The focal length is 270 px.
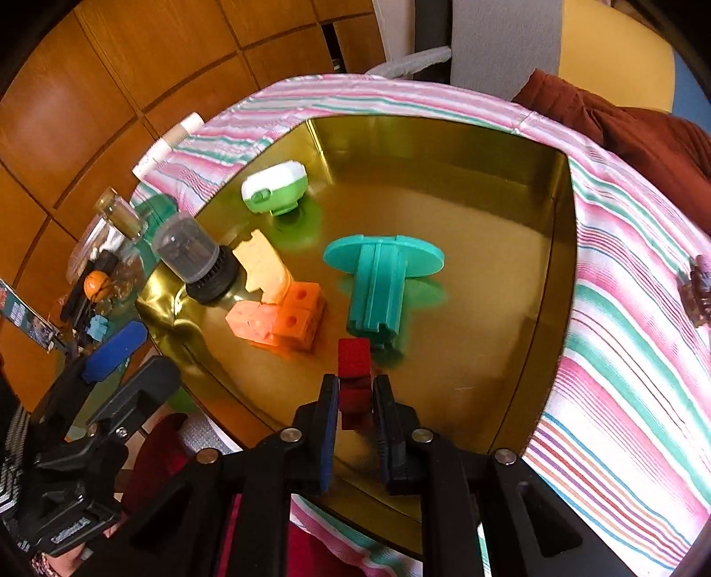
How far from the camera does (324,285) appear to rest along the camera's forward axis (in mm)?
195

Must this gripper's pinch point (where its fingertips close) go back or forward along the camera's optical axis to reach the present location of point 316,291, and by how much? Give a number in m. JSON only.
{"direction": "forward", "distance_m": 0.039}

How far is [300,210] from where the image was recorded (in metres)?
0.24

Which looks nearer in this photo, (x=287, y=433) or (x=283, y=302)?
(x=287, y=433)

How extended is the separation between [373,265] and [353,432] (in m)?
0.10

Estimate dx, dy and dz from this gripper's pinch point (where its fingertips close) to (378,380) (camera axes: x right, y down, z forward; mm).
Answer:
(9, -7, -16)

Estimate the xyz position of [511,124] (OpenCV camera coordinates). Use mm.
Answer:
(201, -237, 245)

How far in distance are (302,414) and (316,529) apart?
0.11 meters

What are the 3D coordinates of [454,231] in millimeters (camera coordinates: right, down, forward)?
(75, -60, 189)

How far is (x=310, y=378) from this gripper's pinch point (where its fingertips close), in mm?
47

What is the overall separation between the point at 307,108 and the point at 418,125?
0.29m

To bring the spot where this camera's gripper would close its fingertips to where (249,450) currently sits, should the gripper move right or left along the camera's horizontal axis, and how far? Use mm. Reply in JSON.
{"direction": "left", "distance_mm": 34}

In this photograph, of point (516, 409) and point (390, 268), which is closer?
point (516, 409)

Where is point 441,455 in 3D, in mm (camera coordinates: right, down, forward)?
(25, 41, 67)

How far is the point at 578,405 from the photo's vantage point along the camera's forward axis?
114 mm

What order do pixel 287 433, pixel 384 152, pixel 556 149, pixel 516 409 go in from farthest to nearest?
pixel 384 152, pixel 556 149, pixel 516 409, pixel 287 433

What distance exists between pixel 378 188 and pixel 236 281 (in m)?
0.15

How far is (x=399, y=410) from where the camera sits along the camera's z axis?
9.3 centimetres

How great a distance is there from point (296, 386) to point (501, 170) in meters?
0.24

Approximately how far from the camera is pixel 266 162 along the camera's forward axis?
24.1cm

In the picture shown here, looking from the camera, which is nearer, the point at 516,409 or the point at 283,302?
the point at 516,409

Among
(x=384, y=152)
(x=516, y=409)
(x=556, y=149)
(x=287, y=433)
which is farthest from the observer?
(x=384, y=152)

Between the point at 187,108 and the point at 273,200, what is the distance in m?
0.75

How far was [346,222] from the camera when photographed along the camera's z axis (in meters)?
0.22

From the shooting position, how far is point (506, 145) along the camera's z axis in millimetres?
173

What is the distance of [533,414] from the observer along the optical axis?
0.08 meters

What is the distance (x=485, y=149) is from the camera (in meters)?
0.19
